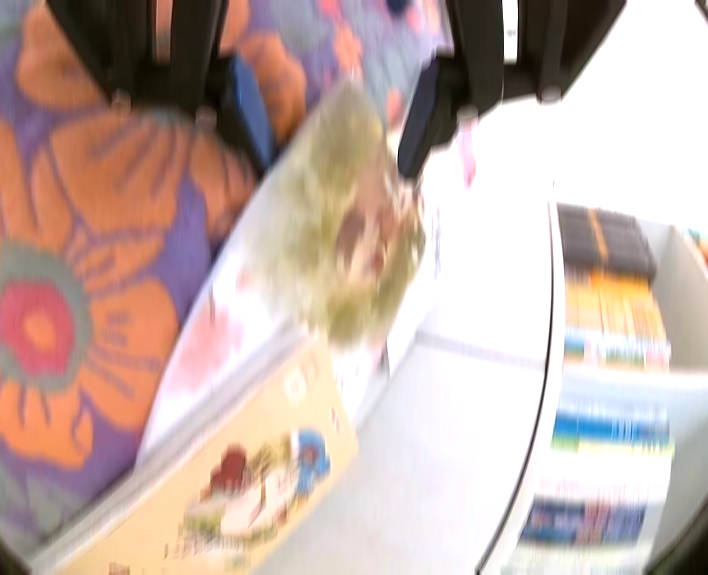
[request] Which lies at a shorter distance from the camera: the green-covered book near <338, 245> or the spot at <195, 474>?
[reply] The spot at <195, 474> is nearer.
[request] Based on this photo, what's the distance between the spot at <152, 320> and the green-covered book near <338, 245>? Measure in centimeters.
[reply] Around 10.6 cm.
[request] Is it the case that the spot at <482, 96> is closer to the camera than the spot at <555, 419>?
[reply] Yes.
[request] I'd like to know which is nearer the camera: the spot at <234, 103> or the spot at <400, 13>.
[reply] The spot at <234, 103>.
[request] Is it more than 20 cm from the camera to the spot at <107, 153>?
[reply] No.
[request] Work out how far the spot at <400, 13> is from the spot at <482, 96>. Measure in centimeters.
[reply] Around 23.5 cm, point to point.
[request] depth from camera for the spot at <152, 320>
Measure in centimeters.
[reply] 8.8 cm, roughly.
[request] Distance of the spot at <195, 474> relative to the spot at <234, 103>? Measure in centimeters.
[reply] Around 13.8 cm, point to point.
